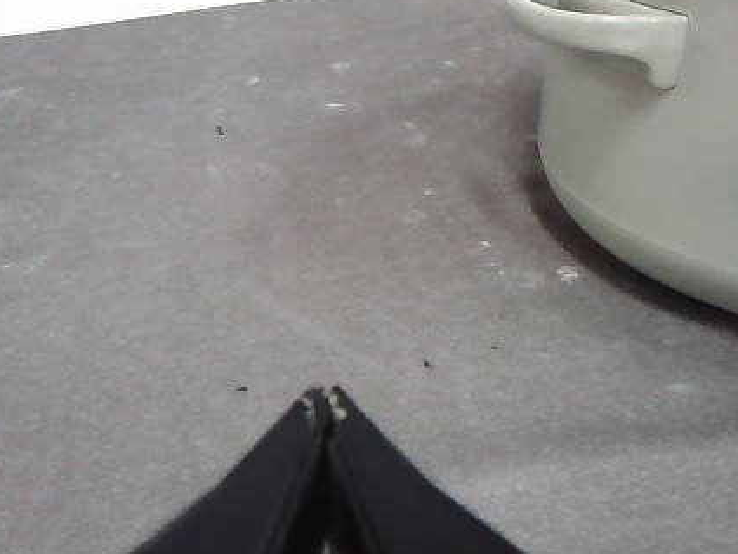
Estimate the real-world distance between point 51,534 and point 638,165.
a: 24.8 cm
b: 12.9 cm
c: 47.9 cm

a

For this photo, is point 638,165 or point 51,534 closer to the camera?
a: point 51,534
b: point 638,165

a

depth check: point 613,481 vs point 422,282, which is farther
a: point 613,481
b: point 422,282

b

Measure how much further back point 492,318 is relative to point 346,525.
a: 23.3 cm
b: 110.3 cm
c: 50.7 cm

a

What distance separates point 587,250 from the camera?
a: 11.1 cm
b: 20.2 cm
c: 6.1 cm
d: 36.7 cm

d

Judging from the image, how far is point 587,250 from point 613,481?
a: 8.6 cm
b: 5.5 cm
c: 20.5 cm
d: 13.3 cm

d

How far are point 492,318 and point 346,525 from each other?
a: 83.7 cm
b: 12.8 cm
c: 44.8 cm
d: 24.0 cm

d

